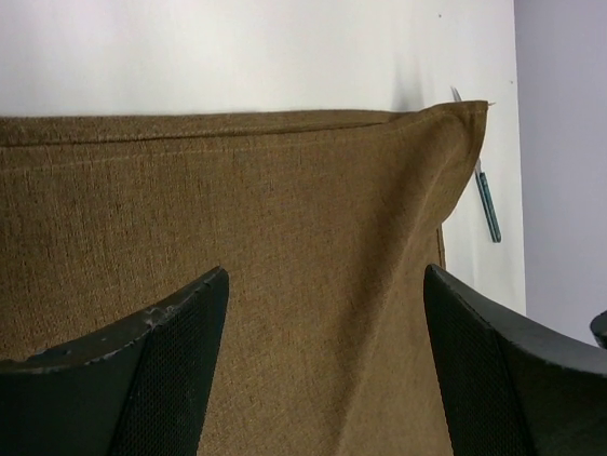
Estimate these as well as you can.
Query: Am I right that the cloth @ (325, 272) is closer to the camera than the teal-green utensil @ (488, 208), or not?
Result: yes
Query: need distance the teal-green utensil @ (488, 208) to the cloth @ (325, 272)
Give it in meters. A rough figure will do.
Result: 0.34
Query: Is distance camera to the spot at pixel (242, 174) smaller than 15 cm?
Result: no
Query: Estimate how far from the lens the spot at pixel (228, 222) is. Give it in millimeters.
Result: 222
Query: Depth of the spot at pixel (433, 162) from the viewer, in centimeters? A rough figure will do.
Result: 34
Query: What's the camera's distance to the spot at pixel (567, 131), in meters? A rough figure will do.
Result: 0.67
